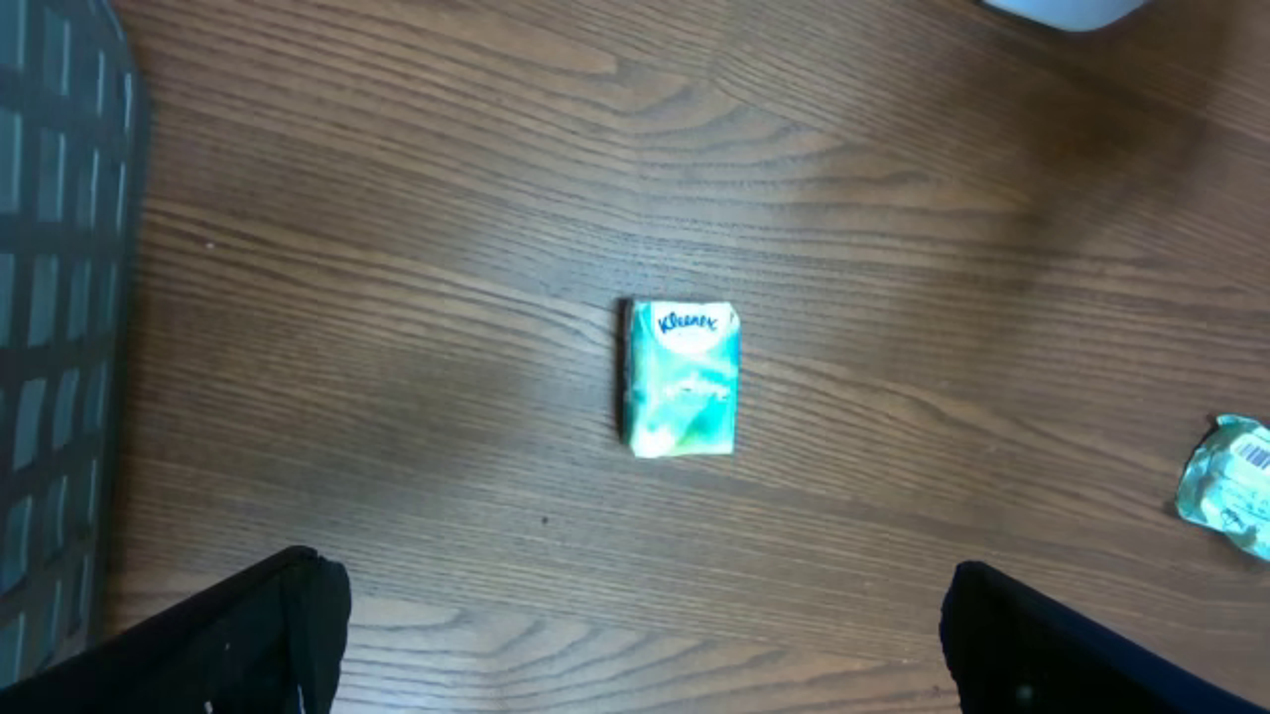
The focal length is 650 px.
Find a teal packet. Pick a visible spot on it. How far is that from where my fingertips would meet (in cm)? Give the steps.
Where the fingertips would meet: at (632, 586), depth: about 9.5 cm
Teal packet: at (681, 334), depth: about 30.7 cm
Forward = object depth - fingertip depth = 30.7 - 9.5 = 21.2 cm
Right of the fingertips: about 2.1 cm
Down from the fingertips: about -4.5 cm
Straight-line distance = sqrt(forward^2 + right^2 + down^2) = sqrt(21.2^2 + 2.1^2 + (-4.5)^2) = 21.8 cm
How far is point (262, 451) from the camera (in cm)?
29.4
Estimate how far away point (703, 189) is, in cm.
33.2
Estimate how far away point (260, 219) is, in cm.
28.6
